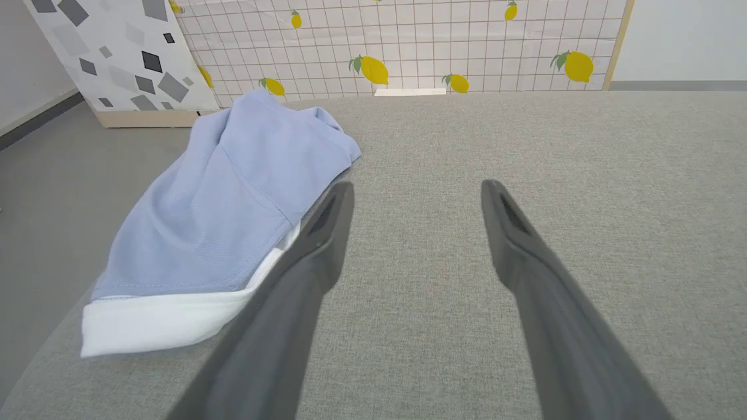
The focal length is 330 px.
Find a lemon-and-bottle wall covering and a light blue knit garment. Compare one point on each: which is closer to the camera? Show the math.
Lemon-and-bottle wall covering: pixel (320, 19), depth ≈ 90.1 cm
Light blue knit garment: pixel (240, 187), depth ≈ 26.1 cm
Depths: 26.1 < 90.1
Closer: light blue knit garment
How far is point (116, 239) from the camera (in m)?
0.22
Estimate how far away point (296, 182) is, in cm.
29.2
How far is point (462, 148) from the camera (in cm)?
35.3
